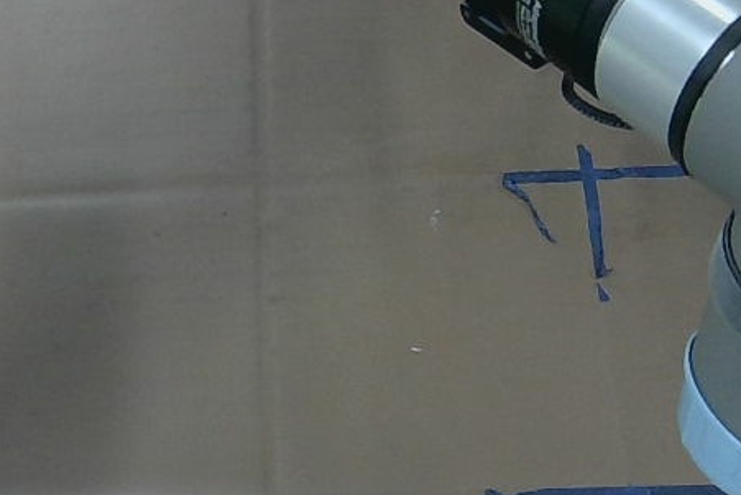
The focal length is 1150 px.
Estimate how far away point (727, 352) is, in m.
0.414
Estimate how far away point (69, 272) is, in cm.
86.7
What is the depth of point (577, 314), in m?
0.831
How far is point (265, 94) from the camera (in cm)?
91.9
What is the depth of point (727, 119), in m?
0.369
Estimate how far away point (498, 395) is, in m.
0.807
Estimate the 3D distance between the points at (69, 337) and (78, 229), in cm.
8.6
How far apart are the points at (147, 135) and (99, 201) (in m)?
0.067
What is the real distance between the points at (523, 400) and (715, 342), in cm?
39.7
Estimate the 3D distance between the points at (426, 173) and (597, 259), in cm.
14.1
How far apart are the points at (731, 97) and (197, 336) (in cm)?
52.5
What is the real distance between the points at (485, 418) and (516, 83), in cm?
27.3
